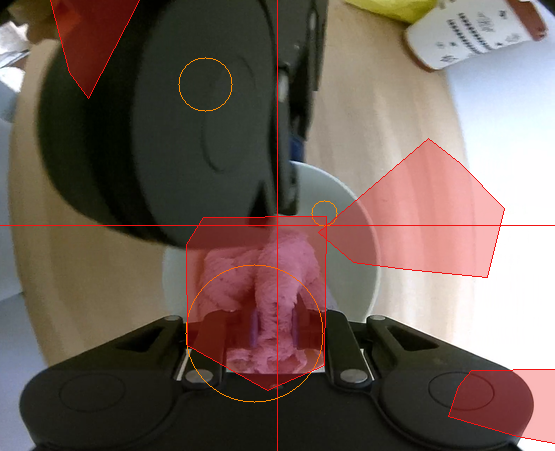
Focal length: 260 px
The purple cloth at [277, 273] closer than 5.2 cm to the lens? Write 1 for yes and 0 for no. 0
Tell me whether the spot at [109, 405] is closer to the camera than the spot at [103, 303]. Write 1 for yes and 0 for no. 1
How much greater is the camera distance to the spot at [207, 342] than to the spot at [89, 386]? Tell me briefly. 3.1 cm more distance.
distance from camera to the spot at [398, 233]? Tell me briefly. Roughly 24.2 cm from the viewpoint.
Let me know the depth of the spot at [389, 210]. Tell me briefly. Estimated at 23.9 cm.
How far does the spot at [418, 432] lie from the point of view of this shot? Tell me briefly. 3.2 cm, roughly.
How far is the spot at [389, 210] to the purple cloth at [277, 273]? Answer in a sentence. My estimate is 16.4 cm.
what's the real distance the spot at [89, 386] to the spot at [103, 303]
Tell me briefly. Best guess: 17.2 cm.
